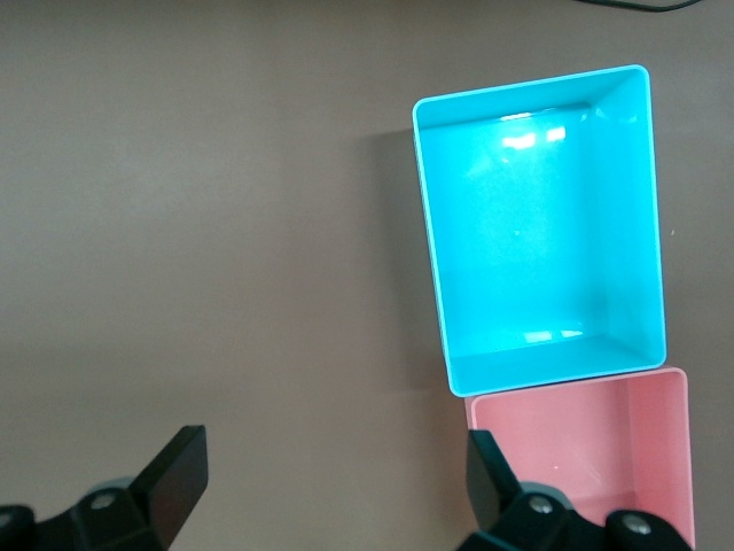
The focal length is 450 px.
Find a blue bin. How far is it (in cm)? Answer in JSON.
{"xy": [536, 169], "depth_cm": 55.4}
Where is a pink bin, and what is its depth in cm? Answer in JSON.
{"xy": [608, 441], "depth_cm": 60.1}
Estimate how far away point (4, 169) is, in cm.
55.9
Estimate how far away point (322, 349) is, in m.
0.590
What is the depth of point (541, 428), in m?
0.599
